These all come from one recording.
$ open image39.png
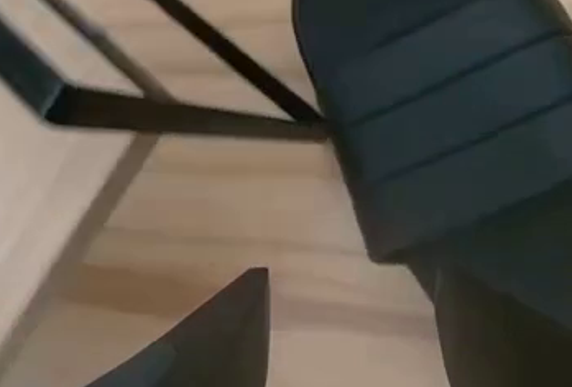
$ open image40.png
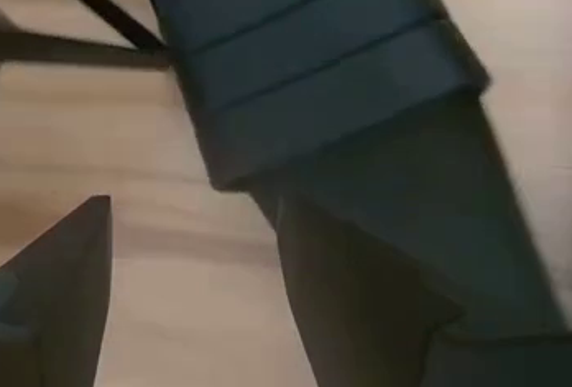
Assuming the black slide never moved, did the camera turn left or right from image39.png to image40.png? right
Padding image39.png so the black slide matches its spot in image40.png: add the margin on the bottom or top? bottom
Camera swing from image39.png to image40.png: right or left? right
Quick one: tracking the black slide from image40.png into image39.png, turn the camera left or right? right
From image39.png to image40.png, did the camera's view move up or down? down
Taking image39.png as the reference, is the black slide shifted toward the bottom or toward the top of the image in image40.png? toward the top
